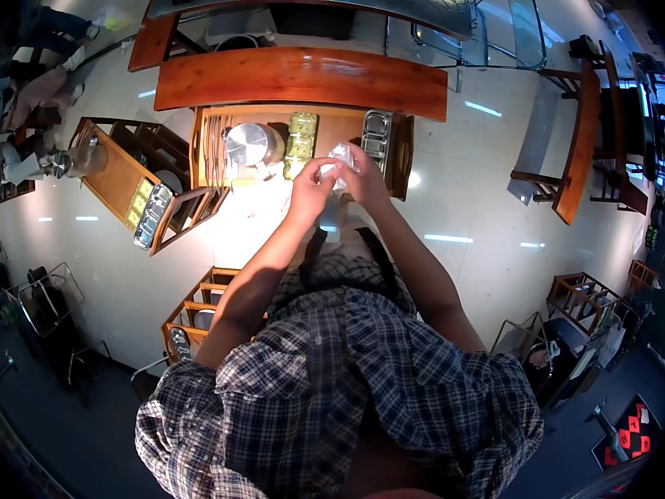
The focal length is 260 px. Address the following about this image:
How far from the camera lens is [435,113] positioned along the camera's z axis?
2.734 ft

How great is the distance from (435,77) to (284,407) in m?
1.101

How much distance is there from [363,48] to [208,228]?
139.8 centimetres

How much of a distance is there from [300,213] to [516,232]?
1926 mm

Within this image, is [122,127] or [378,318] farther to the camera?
[122,127]

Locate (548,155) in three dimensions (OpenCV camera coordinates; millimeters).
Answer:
(1652, -686, 1311)

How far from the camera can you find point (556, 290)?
73.72 inches

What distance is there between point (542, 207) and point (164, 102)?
2.660 m

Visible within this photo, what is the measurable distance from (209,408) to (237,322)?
226 mm

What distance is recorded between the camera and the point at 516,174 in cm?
142.1

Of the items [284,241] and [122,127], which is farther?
[122,127]

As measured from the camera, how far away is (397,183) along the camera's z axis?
72.9 cm

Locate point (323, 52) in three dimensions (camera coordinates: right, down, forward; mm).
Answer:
(-31, -759, 769)

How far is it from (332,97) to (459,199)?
107.8cm

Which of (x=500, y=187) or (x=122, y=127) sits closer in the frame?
(x=122, y=127)

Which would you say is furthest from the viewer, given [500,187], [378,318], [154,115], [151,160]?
[500,187]

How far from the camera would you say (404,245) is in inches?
15.94

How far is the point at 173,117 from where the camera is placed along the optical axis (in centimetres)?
116.1

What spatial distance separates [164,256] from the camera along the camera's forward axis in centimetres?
143.9

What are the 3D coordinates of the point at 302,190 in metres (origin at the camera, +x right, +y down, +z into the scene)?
(-0.049, -0.098, 0.410)

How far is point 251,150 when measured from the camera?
475mm

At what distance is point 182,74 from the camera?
728 mm

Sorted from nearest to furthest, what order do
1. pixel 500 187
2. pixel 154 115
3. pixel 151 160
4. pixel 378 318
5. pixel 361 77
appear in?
pixel 378 318 → pixel 361 77 → pixel 151 160 → pixel 154 115 → pixel 500 187
